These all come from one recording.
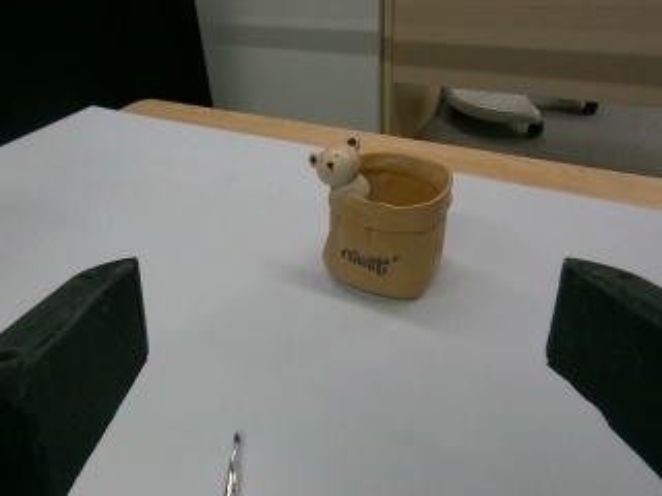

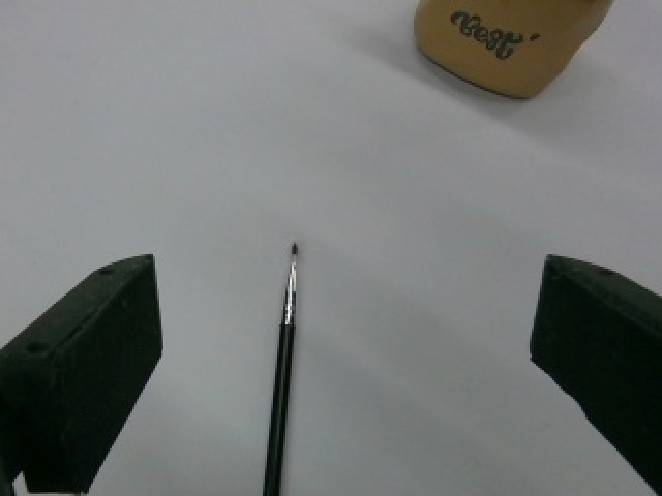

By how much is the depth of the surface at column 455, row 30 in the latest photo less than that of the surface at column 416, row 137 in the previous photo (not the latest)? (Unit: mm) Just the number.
1712

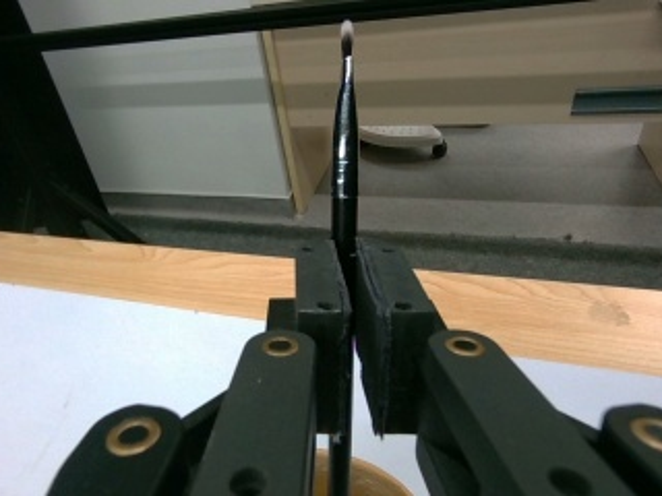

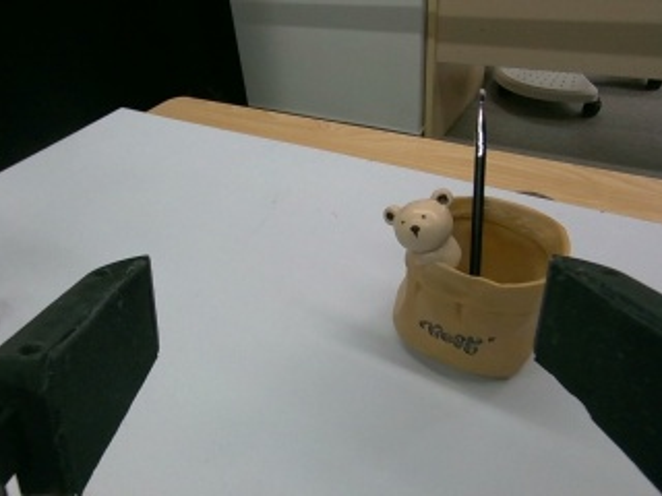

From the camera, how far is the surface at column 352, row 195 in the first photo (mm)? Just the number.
272

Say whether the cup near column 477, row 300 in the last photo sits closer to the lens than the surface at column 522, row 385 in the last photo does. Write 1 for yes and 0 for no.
1

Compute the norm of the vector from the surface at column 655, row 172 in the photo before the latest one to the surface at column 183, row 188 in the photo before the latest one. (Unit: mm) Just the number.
1614

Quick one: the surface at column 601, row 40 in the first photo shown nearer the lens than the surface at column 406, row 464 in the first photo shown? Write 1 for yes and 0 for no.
0

